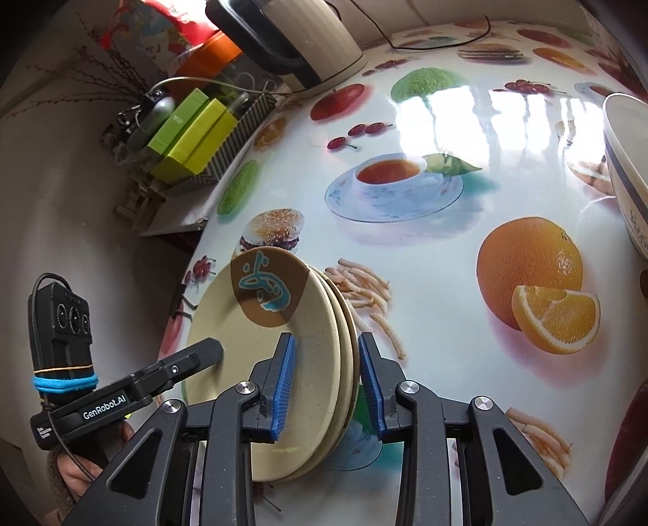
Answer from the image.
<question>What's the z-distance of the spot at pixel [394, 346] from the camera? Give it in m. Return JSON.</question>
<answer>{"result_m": 0.125}</answer>
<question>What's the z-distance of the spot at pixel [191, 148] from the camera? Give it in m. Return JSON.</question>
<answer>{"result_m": 0.360}</answer>
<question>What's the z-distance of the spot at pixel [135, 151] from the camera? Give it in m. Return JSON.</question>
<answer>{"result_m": 0.369}</answer>
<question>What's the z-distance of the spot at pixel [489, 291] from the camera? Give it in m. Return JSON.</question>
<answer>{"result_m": 0.106}</answer>
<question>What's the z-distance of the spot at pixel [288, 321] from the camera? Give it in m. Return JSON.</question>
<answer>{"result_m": 0.138}</answer>
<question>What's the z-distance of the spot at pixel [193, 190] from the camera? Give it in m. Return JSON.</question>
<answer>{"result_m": 0.466}</answer>
